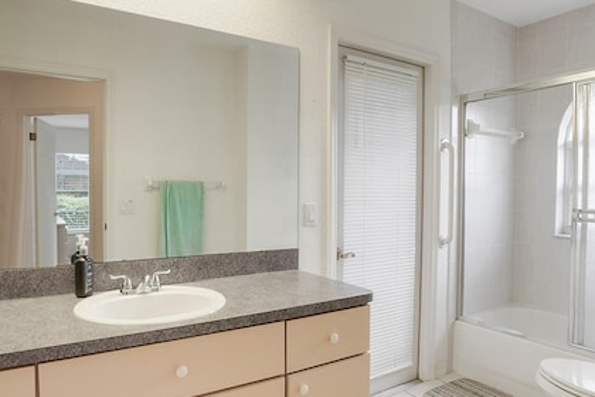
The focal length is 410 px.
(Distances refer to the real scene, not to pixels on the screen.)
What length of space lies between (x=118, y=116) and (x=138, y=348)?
912 mm

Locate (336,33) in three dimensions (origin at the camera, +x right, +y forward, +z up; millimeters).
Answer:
(198, 2117, 848)

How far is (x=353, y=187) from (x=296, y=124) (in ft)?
1.88

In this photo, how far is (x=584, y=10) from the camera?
9.32ft

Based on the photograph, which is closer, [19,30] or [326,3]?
[19,30]

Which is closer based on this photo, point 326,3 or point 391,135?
point 326,3

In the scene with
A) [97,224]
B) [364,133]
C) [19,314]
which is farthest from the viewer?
[364,133]

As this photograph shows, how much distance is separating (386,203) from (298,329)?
131 centimetres

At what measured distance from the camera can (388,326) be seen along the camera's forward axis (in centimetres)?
253

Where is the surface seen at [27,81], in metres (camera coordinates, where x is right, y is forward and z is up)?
(-0.95, 1.42, 0.41)

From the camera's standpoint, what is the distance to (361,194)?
2.38 meters

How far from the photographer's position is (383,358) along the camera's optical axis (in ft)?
8.22

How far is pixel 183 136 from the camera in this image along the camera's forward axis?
1712 millimetres

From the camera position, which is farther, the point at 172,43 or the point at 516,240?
the point at 516,240

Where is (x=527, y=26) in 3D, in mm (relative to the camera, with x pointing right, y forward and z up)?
(1746, 3155, 1306)

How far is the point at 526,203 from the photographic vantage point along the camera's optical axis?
312cm

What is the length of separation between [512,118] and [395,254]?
150 centimetres

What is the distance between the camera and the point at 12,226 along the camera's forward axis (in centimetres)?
140

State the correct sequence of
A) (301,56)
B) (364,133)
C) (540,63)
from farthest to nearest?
(540,63)
(364,133)
(301,56)

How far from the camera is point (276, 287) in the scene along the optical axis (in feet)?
5.32

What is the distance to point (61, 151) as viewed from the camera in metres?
1.50

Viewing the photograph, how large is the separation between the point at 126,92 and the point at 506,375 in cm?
258

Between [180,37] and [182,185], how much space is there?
2.00 ft
